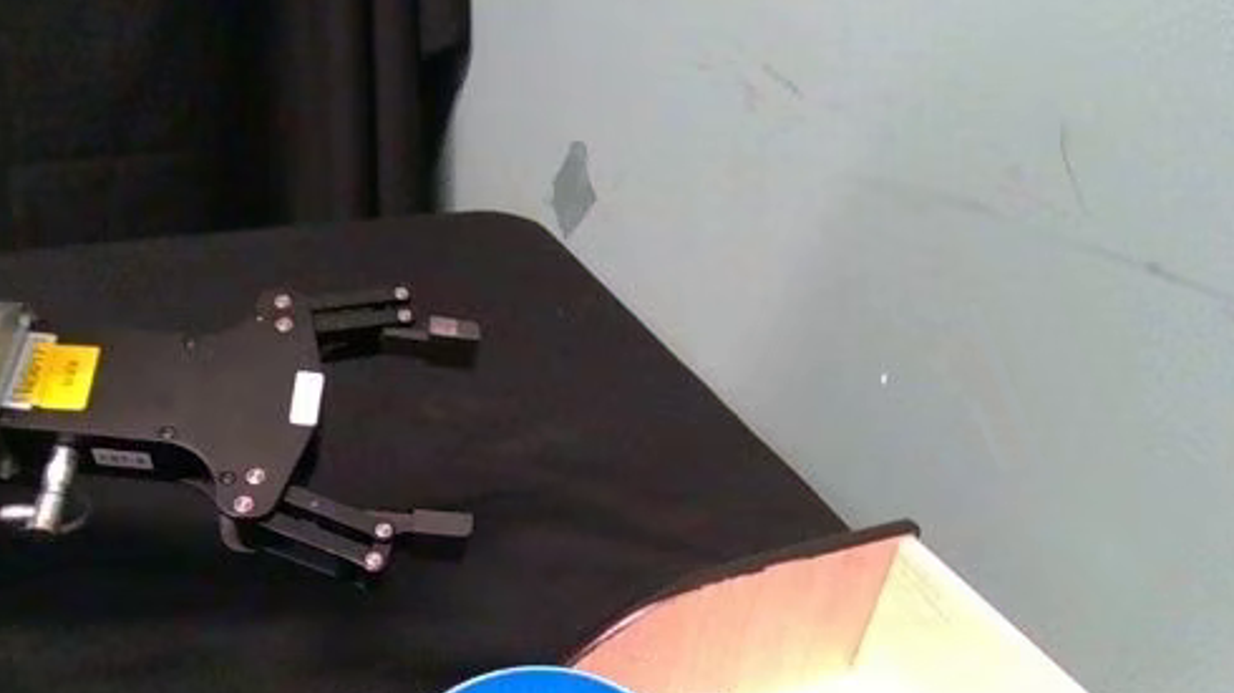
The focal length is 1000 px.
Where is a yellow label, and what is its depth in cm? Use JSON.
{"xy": [56, 384], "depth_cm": 30.8}
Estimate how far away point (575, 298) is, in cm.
69.4
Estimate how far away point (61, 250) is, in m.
0.71
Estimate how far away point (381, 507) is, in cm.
49.2
